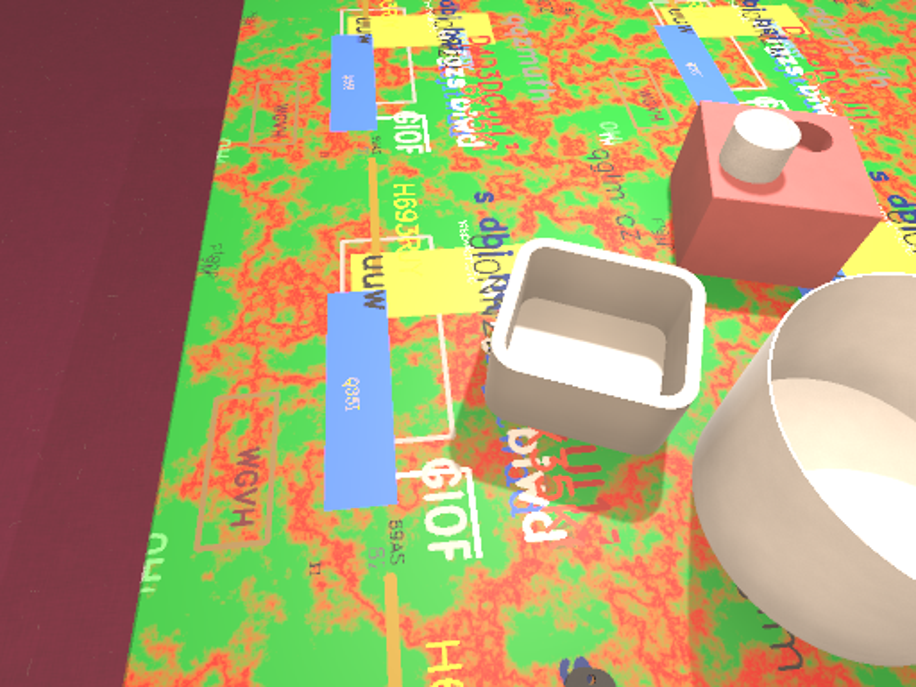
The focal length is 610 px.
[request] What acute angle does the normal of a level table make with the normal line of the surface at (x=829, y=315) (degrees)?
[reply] 89
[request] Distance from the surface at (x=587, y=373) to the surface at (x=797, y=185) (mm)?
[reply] 167
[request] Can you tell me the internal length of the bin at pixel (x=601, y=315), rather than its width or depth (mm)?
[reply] 89
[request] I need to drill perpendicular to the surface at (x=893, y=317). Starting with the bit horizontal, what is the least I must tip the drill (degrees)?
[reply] 1
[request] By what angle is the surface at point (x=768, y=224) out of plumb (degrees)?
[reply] 0
